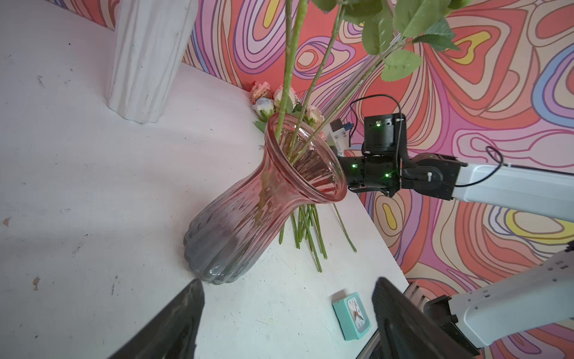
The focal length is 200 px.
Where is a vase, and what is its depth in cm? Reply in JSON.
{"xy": [228, 237], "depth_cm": 22.2}
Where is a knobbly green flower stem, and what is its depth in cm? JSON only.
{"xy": [291, 45], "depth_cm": 14.2}
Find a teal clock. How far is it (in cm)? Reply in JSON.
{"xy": [353, 320], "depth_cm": 36.8}
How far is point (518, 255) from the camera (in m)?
0.533
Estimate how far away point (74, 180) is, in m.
0.241
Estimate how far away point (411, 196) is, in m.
0.707
